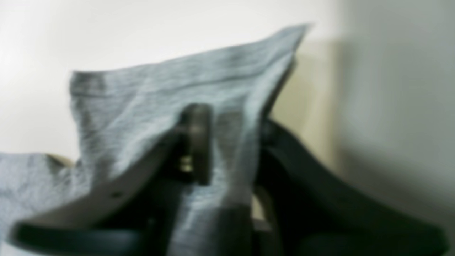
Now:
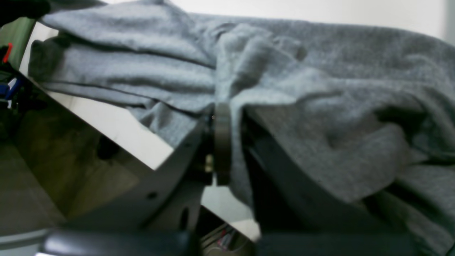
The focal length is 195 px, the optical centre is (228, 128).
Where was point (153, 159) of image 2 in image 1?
out of view
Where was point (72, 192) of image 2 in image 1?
out of view
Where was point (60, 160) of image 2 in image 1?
out of view
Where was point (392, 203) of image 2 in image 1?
out of view
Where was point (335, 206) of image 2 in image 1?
on the gripper
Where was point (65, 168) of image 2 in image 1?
out of view
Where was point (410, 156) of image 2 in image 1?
out of view
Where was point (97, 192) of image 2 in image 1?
out of view
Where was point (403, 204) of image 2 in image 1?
out of view
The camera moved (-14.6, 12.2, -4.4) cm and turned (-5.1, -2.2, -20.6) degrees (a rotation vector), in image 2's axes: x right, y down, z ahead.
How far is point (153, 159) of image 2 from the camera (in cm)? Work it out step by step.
Same point in image 1: out of view, so can't triangulate
Depth by eye ≈ 26.7 cm
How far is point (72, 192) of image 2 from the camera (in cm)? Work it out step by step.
Same point in image 1: out of view, so can't triangulate
Depth by eye ≈ 152.5 cm
